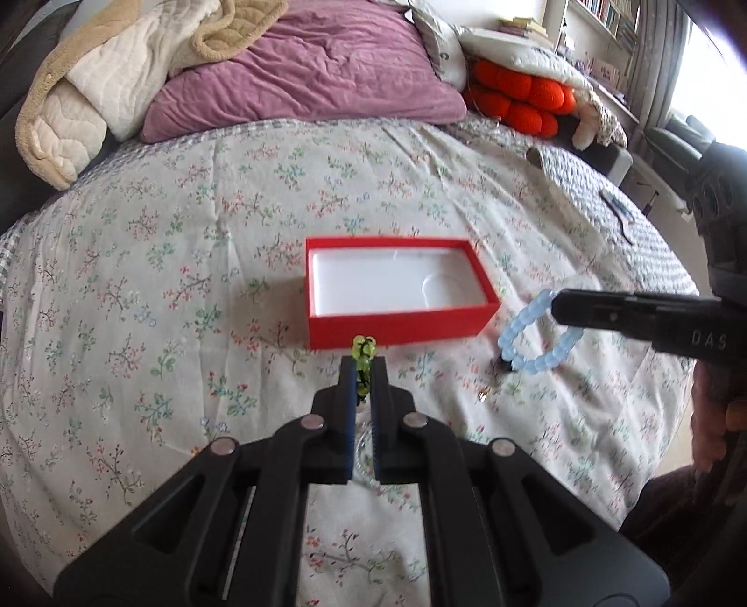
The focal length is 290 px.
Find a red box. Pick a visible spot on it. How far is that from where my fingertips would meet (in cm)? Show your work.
Where the fingertips would meet: pixel (360, 368), depth ≈ 13.1 cm
Red box: pixel (330, 329), depth ≈ 23.4 cm
Forward = object depth - fingertip depth = 23.4 - 13.1 = 10.3 cm
Right of the fingertips ≈ -2.5 cm
Down from the fingertips ≈ -0.5 cm
Straight-line distance = √(forward² + right² + down²) = √(10.3² + (-2.5)² + (-0.5)²) = 10.6 cm
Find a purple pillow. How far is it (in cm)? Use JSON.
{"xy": [333, 58], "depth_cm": 50.6}
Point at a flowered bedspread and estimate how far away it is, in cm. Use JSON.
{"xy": [154, 329], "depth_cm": 23.9}
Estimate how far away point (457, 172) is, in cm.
45.2
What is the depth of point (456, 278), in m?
0.29
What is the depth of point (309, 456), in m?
0.07
